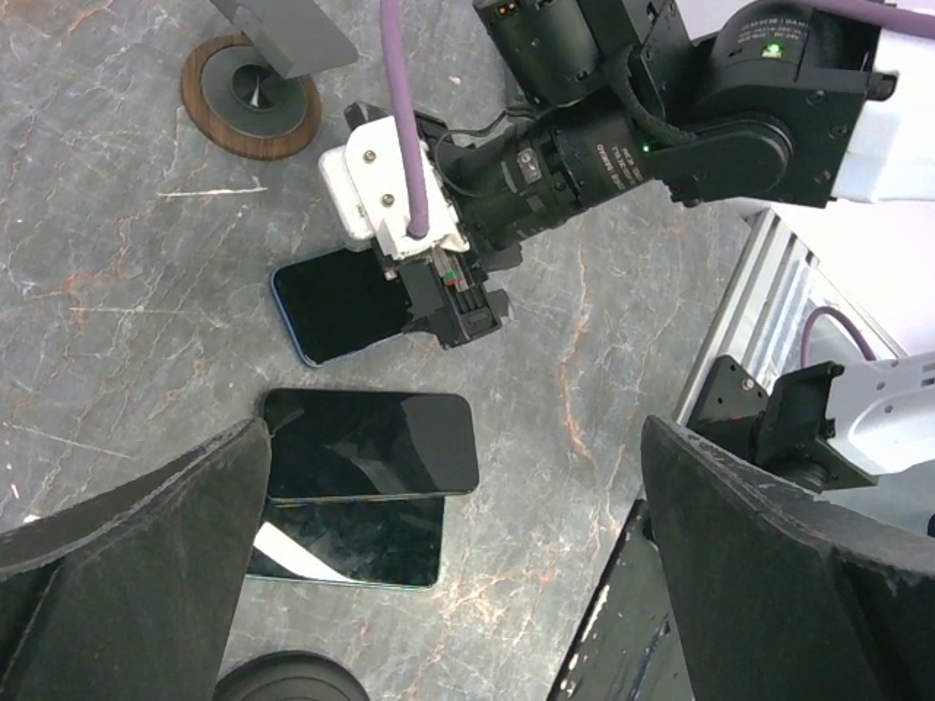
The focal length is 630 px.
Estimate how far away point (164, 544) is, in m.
0.10
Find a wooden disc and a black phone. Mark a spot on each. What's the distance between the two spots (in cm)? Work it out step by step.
Wooden disc: at (263, 149), depth ≈ 42.9 cm
Black phone: at (358, 544), depth ≈ 39.1 cm
Difference in the image plane ≈ 26.6 cm
Depth difference = 42.9 - 39.1 = 3.8 cm
Distance = √(difference in the image plane² + depth difference²) = √(26.6² + 3.8²) = 26.9 cm
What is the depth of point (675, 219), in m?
0.62
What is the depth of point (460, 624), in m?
0.42
